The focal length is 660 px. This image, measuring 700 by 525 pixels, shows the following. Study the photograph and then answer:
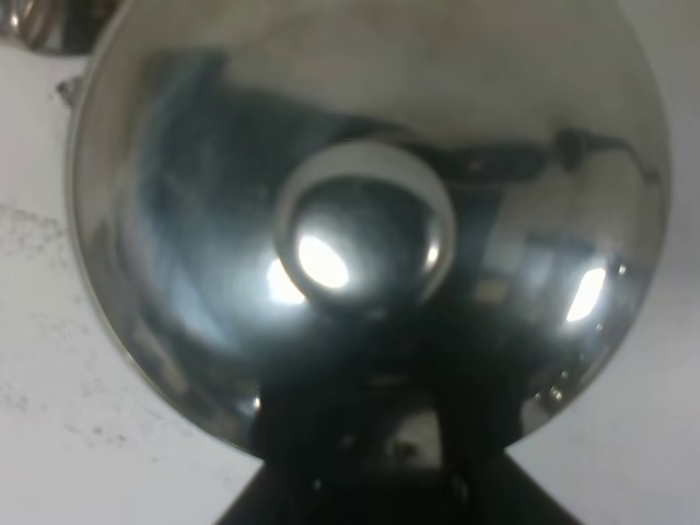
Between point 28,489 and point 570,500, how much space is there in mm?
154

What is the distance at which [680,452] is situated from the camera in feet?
0.561

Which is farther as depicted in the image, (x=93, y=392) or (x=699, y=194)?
(x=93, y=392)

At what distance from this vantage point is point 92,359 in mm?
187

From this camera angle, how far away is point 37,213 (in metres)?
0.183

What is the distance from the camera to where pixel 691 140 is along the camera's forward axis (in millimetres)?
158

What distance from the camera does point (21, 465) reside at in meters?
0.195

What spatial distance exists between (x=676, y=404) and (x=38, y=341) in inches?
6.80

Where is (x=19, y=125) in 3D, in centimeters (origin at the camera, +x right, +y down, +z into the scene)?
(-8.9, -3.8, 18.0)

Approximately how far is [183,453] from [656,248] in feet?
0.451

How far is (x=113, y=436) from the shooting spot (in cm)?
19.0

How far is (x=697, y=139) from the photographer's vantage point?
158mm

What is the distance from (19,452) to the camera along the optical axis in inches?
7.67

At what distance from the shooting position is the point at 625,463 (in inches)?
6.83

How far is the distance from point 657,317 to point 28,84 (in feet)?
0.571

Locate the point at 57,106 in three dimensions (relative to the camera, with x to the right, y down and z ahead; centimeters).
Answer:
(-7.7, -4.3, 17.7)

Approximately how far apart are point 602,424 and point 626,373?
0.015m

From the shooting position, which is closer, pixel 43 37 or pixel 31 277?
pixel 43 37

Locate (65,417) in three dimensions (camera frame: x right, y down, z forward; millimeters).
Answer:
(-81, 43, 191)

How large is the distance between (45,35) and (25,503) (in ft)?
0.438
